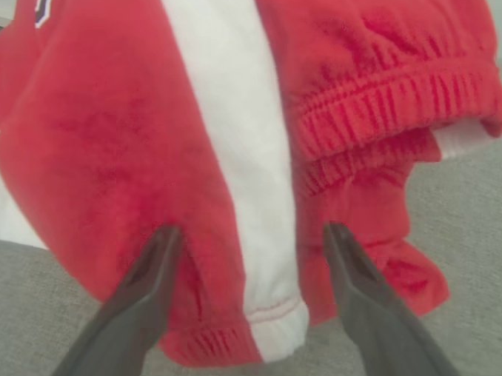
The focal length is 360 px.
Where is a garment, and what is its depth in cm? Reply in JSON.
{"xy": [103, 148], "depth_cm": 8.6}
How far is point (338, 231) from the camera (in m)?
0.097
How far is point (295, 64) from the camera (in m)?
0.084
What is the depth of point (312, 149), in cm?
9.4
